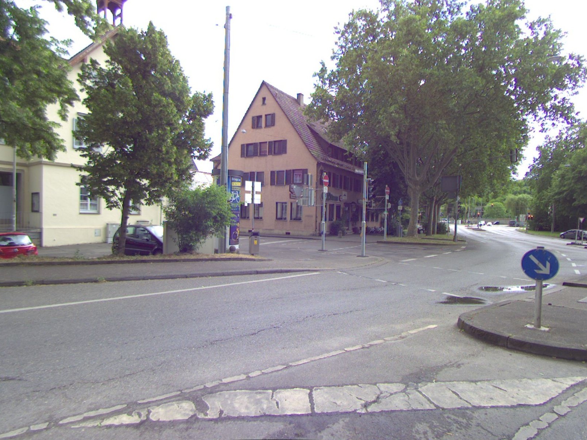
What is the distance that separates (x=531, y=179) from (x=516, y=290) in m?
81.7

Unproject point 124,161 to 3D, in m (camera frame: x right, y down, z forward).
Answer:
(-4.84, -1.60, 10.11)

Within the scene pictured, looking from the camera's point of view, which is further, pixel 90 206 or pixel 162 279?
pixel 90 206

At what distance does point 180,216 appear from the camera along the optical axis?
497 inches

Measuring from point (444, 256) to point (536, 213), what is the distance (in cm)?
8115

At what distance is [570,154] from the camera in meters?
61.7

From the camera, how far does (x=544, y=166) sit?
80550 mm

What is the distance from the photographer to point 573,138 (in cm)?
7359

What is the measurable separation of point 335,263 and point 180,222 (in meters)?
5.44

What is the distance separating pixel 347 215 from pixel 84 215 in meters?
25.8

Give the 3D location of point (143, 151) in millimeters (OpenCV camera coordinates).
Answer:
(-4210, -1829, 9919)

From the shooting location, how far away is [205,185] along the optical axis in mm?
12018

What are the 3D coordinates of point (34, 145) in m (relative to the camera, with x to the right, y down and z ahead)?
(-9.61, -2.65, 12.98)

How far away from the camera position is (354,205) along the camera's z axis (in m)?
41.9

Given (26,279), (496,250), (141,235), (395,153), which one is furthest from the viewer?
(395,153)

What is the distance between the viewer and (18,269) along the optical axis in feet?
25.9

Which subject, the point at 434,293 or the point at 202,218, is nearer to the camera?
the point at 434,293

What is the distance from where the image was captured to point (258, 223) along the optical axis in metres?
35.7

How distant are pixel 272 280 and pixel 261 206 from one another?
2681 centimetres

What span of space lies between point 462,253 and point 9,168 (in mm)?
25326

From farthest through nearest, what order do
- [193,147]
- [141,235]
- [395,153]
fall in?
[395,153] → [141,235] → [193,147]

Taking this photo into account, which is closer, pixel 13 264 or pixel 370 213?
pixel 13 264

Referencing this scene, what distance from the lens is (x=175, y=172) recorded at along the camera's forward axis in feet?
38.7
